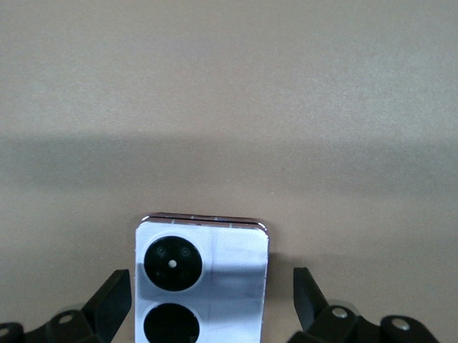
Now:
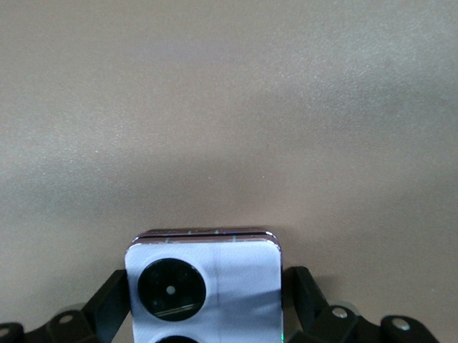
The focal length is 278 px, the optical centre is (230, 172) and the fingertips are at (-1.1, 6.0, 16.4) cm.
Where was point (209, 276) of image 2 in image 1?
[206, 255]
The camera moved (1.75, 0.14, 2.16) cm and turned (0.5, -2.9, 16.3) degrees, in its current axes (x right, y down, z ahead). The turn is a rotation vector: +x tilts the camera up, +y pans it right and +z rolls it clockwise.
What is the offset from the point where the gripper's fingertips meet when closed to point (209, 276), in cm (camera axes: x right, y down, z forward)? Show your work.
Match in image 1: (206, 255)
Lens distortion: small
With the camera's turn undone = (206, 255) rotated by (-0.5, 2.9, -16.3) degrees = (245, 259)
Shift in x = 245 - 209 = 36 px
Pixels from centre = 245 - 230 = 15 px
Depth = (focal length · move right - pixels from centre · move ahead) / shift = (278 · 1.75 - 15 · 2.16) / 36 = (486.5 - 32.4) / 36 = 454.1 / 36 = 12.6 cm
Right of the camera = (x - centre x) · depth / focal length = (209 - 230) · 12.6 / 278 = -1.0 cm
Down from the camera = (y - centre y) · depth / focal length = (276 - 172) · 12.6 / 278 = 4.7 cm
Offset = (right, down, depth) - fingertips = (-1.0, 4.7, 12.6) - (-1.1, 6.0, 16.4) = (0.1, -1.3, -3.8) cm
Would the fingertips close on that exact spot? maybe
